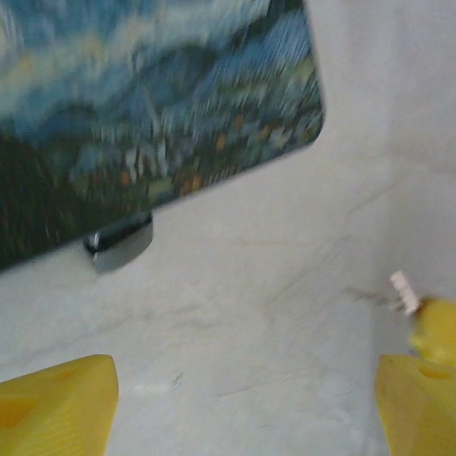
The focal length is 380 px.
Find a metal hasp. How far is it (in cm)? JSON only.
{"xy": [119, 242], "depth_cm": 16.1}
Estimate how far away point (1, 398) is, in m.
0.070
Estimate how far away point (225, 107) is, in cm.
12.8
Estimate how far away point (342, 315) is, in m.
0.297
